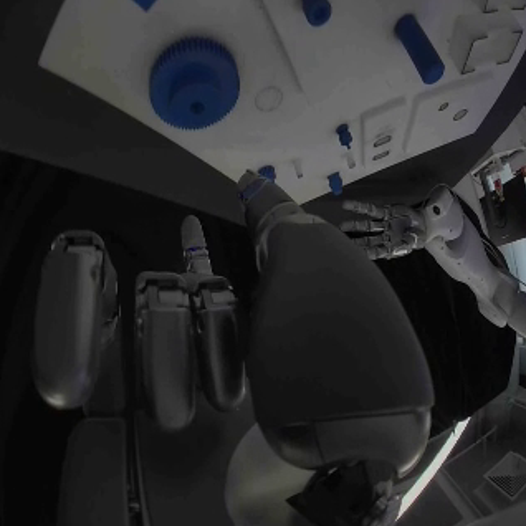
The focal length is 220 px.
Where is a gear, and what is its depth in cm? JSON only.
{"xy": [194, 80], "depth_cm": 11.5}
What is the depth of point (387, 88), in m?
0.167
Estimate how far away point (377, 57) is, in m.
0.119
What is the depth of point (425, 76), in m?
0.090
